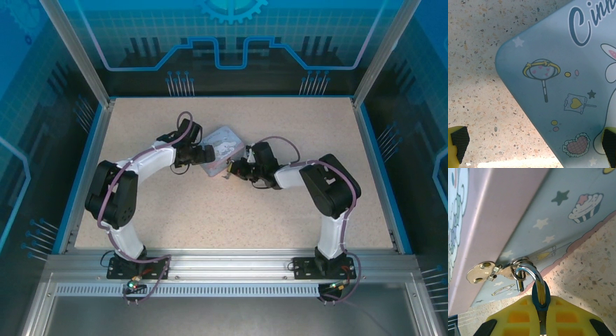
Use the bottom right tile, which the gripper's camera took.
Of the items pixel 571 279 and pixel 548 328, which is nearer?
pixel 548 328

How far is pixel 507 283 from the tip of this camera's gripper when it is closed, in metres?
0.034

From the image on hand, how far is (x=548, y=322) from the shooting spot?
6.1cm

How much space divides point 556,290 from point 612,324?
0.048 meters

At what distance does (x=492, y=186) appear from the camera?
0.041 metres

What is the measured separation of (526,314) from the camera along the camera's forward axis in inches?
2.80

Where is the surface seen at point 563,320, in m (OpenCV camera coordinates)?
(0.017, 0.037, 0.071)

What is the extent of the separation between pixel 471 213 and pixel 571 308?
6.6 centimetres

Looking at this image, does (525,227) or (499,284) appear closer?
(525,227)

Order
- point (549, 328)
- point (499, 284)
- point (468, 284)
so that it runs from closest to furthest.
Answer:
point (549, 328)
point (468, 284)
point (499, 284)

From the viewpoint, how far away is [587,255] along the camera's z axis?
0.092 meters

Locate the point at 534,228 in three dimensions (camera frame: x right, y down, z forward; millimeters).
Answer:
(1, -11, 62)

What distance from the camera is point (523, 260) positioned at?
0.275 feet

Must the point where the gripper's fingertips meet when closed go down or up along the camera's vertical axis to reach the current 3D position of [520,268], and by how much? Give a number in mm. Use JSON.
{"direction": "up", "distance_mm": 26}

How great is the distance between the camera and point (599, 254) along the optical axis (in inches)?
3.34

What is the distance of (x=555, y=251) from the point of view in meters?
0.091

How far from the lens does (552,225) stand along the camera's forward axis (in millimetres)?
65

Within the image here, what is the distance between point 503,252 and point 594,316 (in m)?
0.055

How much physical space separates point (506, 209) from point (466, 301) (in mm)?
88

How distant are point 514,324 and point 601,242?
6.9 centimetres

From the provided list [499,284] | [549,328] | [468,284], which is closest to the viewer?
[549,328]

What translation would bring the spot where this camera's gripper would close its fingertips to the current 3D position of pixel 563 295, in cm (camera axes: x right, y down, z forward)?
(1.9, 0.0, 1.7)

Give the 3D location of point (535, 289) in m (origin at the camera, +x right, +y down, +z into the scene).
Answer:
(0.002, 0.024, 0.087)

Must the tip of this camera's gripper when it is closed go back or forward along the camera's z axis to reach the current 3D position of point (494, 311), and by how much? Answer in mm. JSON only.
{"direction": "forward", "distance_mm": 141}

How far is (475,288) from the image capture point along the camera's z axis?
0.300 ft

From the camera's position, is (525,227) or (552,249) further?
(552,249)

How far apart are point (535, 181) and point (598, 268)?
0.068 meters
